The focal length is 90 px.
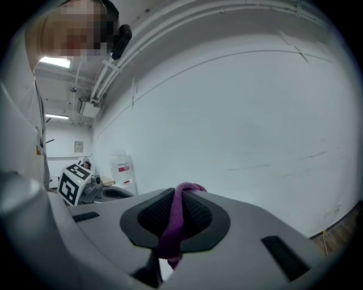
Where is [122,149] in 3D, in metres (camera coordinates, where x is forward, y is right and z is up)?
(1.332, -1.009, -0.073)

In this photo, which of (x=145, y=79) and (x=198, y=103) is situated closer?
(x=198, y=103)

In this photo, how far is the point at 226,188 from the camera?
0.587 meters

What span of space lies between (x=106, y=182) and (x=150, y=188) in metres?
1.277

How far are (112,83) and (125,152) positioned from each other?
7.388ft

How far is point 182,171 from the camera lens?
0.780 m

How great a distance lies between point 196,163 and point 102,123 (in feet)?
10.114

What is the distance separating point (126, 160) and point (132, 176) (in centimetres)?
27.3

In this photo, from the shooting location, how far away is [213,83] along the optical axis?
645 millimetres

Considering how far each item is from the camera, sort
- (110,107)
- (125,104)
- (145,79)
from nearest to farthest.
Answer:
1. (145,79)
2. (125,104)
3. (110,107)

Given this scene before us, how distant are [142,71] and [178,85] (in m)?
0.994

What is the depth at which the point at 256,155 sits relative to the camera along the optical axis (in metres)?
0.496

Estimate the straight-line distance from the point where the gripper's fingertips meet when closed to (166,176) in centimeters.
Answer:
82.5

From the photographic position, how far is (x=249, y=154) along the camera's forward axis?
51.9 cm

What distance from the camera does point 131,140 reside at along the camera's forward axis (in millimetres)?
1199

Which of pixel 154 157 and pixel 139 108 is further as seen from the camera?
pixel 139 108

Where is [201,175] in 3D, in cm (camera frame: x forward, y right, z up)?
(69.4, 17.5, -26.3)

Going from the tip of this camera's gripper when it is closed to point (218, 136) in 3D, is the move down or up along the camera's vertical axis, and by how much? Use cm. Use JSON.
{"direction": "up", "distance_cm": 11.8}

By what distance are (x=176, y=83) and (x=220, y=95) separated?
50.2cm

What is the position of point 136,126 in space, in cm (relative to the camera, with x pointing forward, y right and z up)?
(114.2, -63.7, 26.8)

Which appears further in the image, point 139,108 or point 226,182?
point 139,108

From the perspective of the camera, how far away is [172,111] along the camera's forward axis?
2.779ft

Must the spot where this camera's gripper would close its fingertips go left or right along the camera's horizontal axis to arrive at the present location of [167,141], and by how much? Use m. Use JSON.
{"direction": "left", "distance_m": 0.125}

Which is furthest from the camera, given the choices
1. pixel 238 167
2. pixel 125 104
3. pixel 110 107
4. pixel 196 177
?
pixel 110 107

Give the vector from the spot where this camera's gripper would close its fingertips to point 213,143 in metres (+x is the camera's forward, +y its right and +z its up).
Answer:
(0.547, 0.270, 0.069)

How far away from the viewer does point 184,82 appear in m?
0.787

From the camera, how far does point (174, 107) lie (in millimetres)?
838
